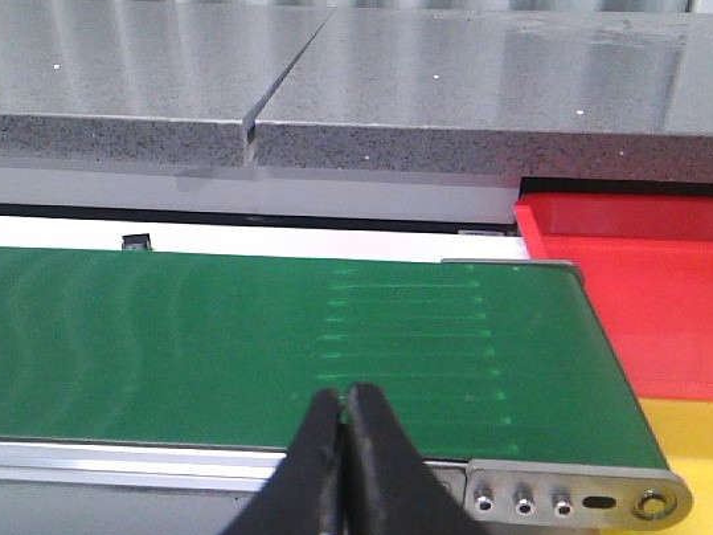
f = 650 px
(1) Identify whichever of the spot at (475, 351) and the spot at (398, 277) lies farther from the camera.
Solution: spot at (398, 277)
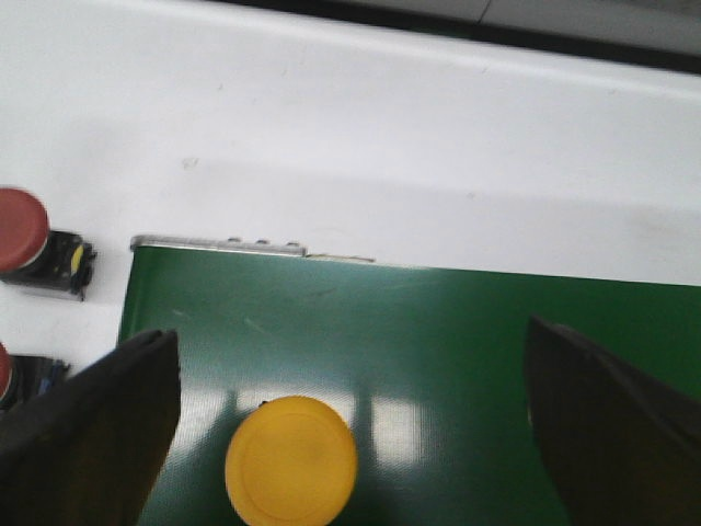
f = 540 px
(2) Identify whichever of the spot at (268, 207) and the spot at (597, 407) lies farther from the camera.
Solution: spot at (268, 207)
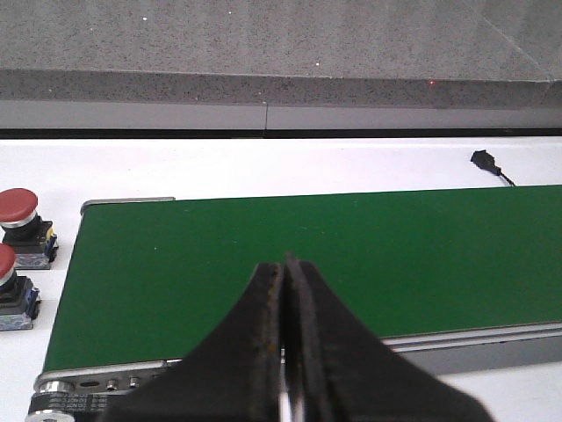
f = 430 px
(3) Identify whichever of the spot at (471, 328) and the spot at (363, 170) lies farther from the camera.
Solution: spot at (363, 170)
